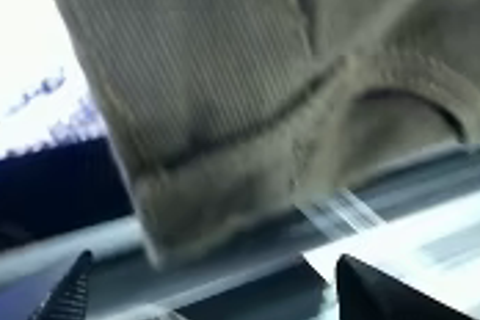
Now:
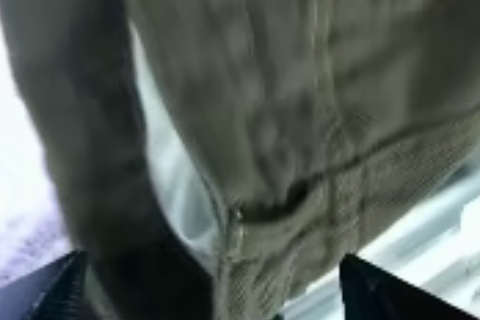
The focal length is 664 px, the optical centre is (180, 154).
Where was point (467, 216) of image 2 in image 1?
out of view
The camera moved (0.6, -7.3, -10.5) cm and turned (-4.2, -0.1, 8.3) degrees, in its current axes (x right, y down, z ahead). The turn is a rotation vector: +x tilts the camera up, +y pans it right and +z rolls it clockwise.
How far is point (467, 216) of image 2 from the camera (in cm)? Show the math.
Match in image 1: out of view, so can't triangulate
Depth: about 48.1 cm
